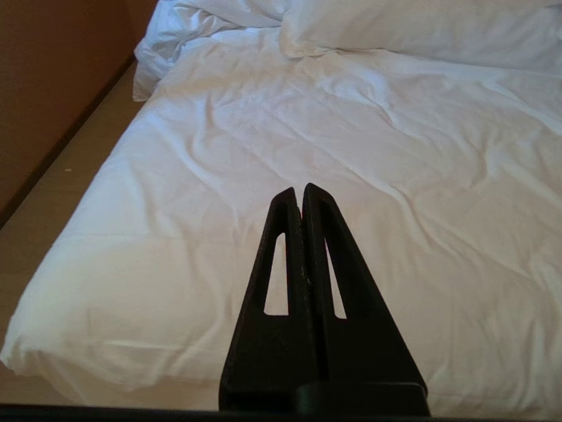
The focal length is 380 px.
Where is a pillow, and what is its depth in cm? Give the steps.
Position in the image: (485, 33)
Edges: (283, 19), (557, 37)
Size in the image = sqrt((557 - 283)**2 + (37 - 19)**2) = 275 px
Physical size ~ 63.9 cm
Distance from the camera = focal length * physical size / size in the image = 380 * 63.9 / 275 = 88.3 cm
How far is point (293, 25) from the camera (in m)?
1.003
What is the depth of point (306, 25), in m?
0.985
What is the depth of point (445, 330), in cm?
43.4
